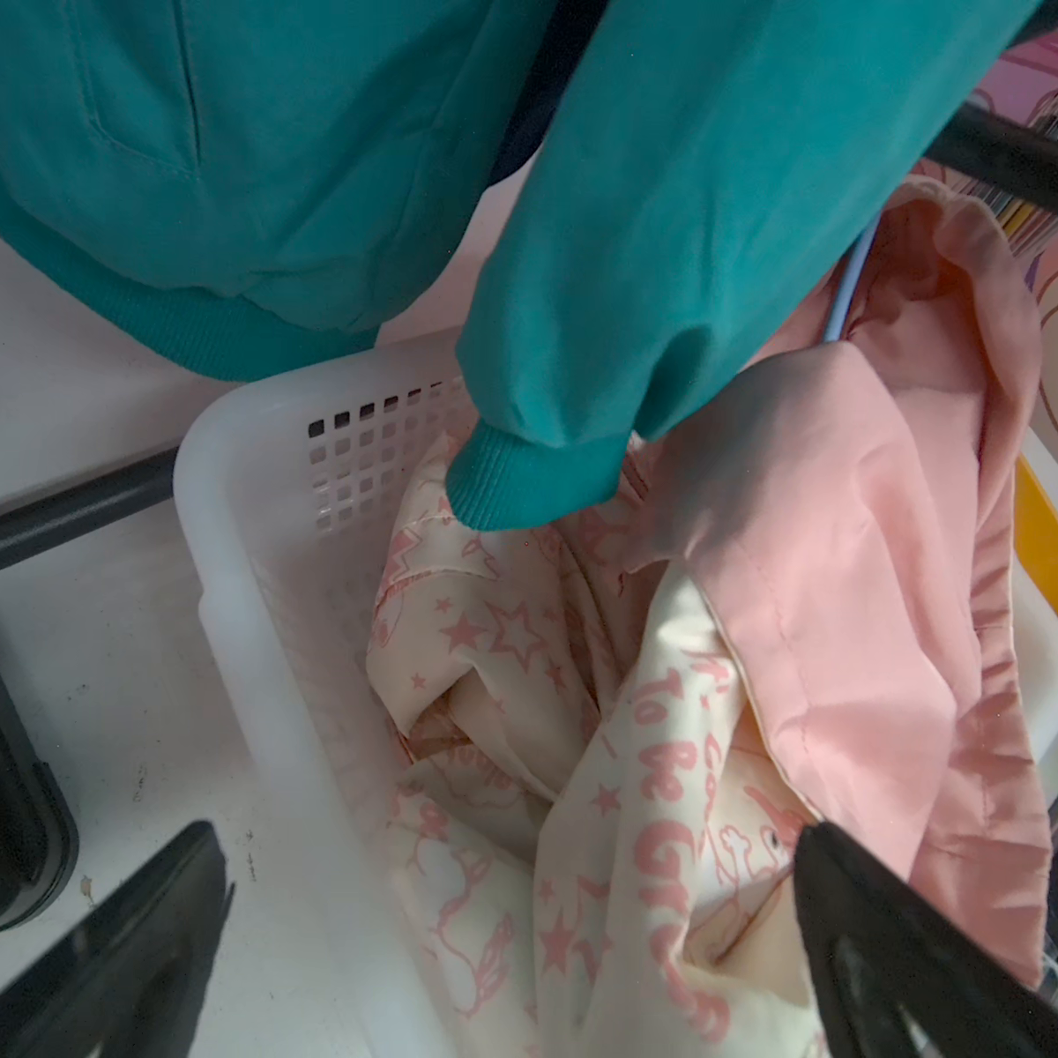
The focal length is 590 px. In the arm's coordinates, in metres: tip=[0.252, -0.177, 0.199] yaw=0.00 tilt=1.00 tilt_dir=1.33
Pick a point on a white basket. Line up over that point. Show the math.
White basket: at (242, 513)
Where the gripper would land: (400, 856)
Offset right in the image ~ -0.060 m
Offset up in the image ~ 0.096 m
Image right, in the arm's axes = (cos(yaw), sin(yaw)) = (cos(0.00), sin(0.00)) = (1.000, 0.000)
Image up, in the arm's axes = (-sin(yaw), cos(yaw)) = (0.000, 1.000)
Move = offset right * image right + offset up * image up = -0.060 * (1.000, 0.000) + 0.096 * (0.000, 1.000) = (-0.060, 0.096) m
Goal = tip + move = (0.252, -0.177) + (-0.060, 0.096) = (0.192, -0.081) m
Length of the move = sqrt((-0.060)**2 + 0.096**2) = 0.113 m
Lined up before moving (within 0.02 m)? 0.113 >= 0.02, so no
